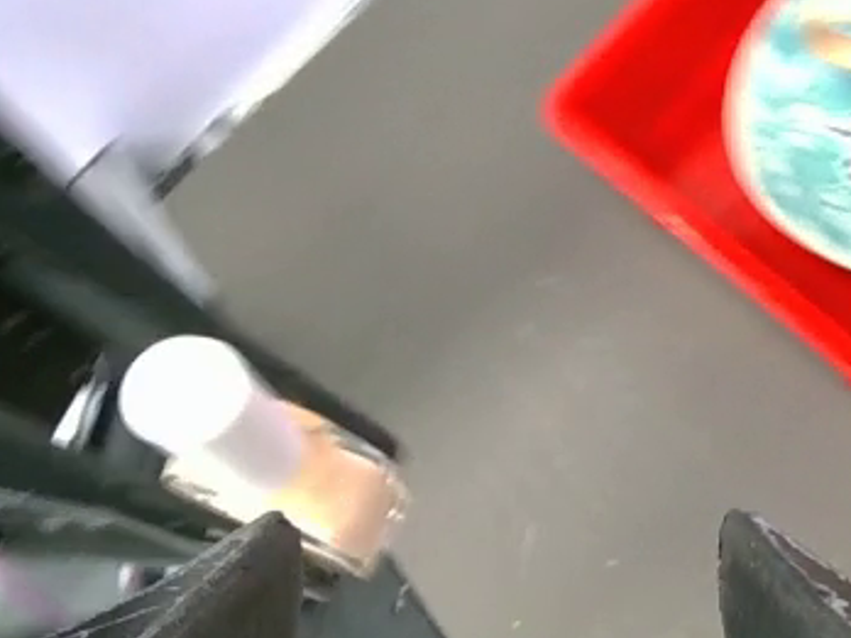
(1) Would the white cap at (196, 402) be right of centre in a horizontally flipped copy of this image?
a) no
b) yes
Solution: b
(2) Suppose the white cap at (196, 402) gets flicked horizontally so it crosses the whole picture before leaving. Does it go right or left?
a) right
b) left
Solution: a
